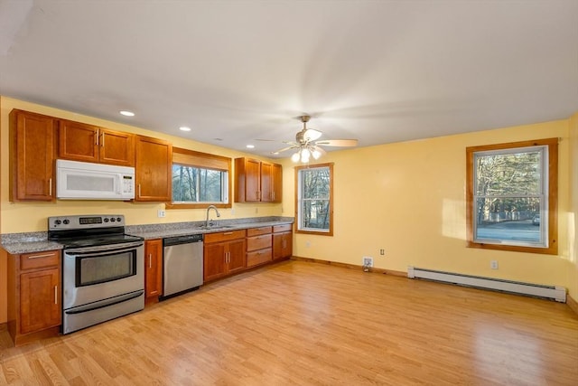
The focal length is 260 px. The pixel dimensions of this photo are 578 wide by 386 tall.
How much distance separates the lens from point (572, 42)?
5.79 feet

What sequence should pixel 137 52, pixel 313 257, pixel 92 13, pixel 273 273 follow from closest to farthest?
1. pixel 92 13
2. pixel 137 52
3. pixel 273 273
4. pixel 313 257

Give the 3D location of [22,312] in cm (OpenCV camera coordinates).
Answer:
(-244, 109, 238)

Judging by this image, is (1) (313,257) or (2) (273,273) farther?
(1) (313,257)

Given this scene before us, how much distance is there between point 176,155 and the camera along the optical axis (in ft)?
14.2

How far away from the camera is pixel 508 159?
12.8 ft

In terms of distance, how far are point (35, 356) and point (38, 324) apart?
1.09 feet

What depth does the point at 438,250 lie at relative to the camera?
433cm

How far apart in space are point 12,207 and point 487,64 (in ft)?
15.4

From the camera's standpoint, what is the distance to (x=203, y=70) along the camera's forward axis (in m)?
2.19

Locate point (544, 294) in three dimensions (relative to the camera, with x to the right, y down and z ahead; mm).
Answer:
(3436, 1362, 3508)

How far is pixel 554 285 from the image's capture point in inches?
137

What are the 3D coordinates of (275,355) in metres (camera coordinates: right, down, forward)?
(-0.11, 1.42, 2.27)

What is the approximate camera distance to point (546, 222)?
11.7 ft

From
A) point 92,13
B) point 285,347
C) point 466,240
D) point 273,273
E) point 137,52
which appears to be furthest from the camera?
point 273,273

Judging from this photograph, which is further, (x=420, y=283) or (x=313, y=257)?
(x=313, y=257)

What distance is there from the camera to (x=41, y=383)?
1.91 meters

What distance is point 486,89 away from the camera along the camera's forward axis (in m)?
2.53

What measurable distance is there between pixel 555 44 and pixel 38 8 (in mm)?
3271

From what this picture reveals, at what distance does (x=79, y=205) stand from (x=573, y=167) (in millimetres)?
6170

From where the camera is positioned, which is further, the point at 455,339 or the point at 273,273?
the point at 273,273

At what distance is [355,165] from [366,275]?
6.90 feet

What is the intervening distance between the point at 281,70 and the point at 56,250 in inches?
109
